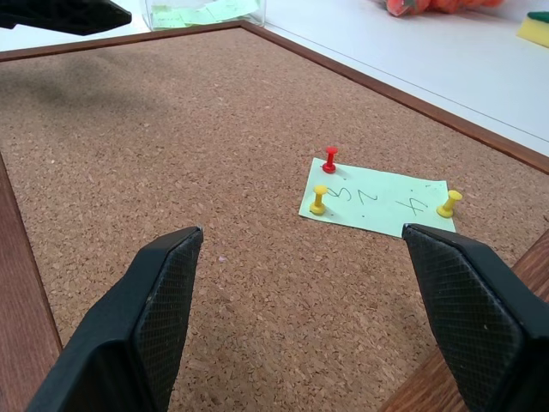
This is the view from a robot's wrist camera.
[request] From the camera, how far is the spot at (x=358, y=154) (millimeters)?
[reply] 204mm
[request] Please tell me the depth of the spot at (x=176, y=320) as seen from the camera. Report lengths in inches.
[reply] 3.1in
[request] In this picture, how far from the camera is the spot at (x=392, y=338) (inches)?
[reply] 4.6in
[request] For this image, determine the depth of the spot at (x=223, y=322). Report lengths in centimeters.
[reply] 11.8cm
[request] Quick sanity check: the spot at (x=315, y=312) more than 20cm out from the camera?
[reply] no
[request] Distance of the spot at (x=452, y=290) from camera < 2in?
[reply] no
